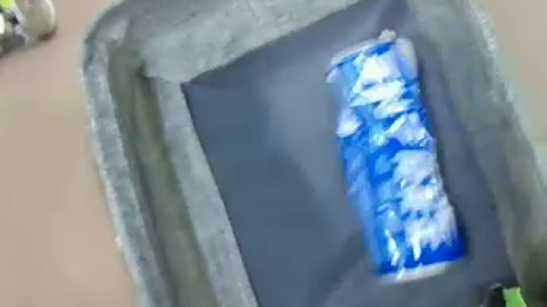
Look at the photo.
Q: Edge to edge, how wide is the blue can at (414,237)?
A: about 5.2cm
Q: Find the distance between the blue can at (414,237) and the camera.
A: about 29.4cm
Q: how long is the thing, the blue can at (414,237)
A: about 13.1cm
